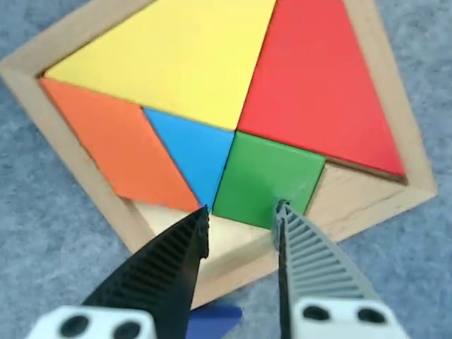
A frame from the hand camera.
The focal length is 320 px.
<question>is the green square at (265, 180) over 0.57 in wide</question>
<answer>yep</answer>
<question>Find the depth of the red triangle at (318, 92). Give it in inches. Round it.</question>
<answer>4</answer>
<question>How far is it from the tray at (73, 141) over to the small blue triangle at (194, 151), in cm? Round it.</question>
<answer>4</answer>
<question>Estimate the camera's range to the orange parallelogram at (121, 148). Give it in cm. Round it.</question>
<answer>12</answer>
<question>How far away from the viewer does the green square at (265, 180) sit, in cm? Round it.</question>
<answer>12</answer>
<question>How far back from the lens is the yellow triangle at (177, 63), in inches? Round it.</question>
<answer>4</answer>
